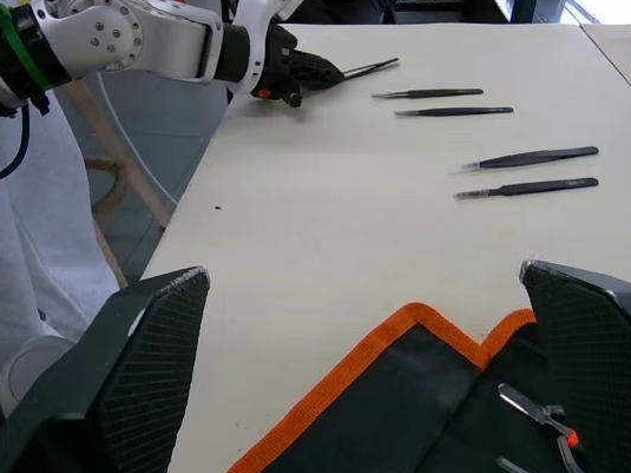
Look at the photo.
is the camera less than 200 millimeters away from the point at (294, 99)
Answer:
No.
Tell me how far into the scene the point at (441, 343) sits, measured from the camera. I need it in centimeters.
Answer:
Roughly 24 centimeters.
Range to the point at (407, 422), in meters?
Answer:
Roughly 0.21 meters.
